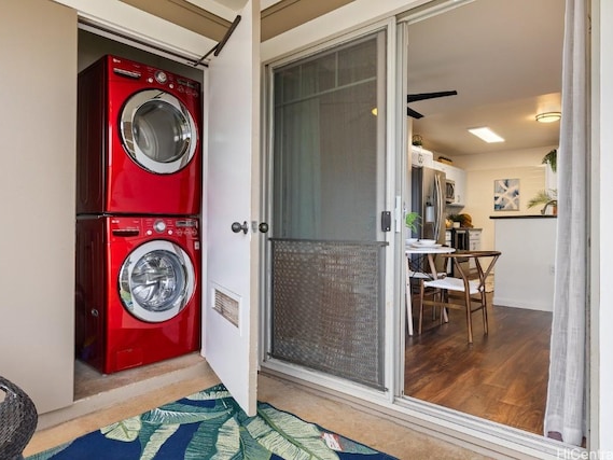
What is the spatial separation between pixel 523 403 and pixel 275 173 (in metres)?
1.96

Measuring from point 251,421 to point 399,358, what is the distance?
805 mm

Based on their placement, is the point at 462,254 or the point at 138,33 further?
the point at 462,254

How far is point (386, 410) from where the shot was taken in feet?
6.45

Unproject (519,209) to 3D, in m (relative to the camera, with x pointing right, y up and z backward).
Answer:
(3.87, 0.37, -7.02)

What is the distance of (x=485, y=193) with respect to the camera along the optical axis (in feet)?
24.2

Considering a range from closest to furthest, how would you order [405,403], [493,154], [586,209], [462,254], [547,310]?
[586,209], [405,403], [462,254], [547,310], [493,154]

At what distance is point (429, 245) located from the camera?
11.6 ft

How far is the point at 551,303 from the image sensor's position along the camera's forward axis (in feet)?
14.6

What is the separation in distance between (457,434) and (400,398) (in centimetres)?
31

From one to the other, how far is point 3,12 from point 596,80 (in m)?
2.46

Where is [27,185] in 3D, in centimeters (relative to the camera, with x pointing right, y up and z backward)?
(-130, 21, -177)

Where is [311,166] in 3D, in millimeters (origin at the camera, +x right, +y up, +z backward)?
(32, 387, -2329)

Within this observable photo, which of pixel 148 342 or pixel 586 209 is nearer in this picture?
pixel 586 209

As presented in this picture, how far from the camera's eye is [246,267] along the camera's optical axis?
6.15 ft

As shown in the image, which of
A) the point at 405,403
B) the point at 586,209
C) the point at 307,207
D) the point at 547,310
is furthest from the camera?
the point at 547,310

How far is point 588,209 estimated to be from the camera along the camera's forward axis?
148 cm

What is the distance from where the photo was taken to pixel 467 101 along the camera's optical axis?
14.2ft

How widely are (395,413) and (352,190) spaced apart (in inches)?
46.2

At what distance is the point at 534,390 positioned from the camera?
89.3 inches

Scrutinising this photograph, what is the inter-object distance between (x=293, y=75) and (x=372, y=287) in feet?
4.65

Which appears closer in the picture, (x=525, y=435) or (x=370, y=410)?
(x=525, y=435)

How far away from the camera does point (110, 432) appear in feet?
5.82
